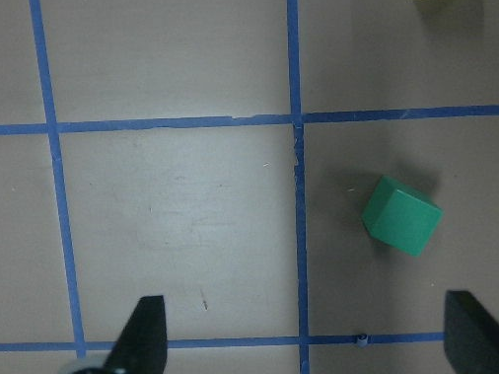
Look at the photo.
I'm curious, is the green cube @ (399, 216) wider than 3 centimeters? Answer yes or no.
yes
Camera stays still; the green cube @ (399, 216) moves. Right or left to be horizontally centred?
left
